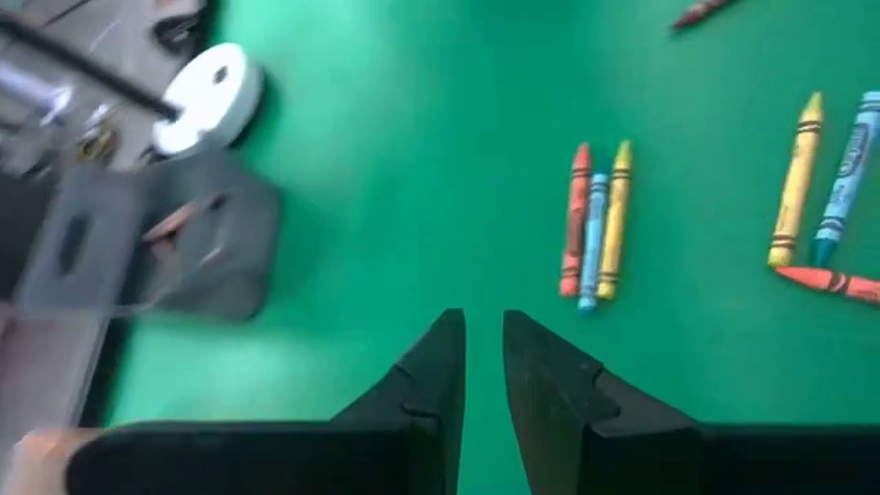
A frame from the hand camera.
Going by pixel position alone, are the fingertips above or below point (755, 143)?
Below.
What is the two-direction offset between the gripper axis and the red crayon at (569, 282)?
Right by 58 mm, down by 43 mm.
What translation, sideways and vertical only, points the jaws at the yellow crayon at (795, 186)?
Right by 155 mm, up by 13 mm.
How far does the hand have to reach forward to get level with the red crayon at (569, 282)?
About 125 mm.
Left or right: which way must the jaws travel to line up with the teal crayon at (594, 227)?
Right.
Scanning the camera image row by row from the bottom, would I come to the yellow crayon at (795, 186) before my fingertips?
No.
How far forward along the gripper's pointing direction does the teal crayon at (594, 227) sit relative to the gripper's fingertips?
About 138 mm.
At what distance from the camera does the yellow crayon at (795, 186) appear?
About 208 mm.
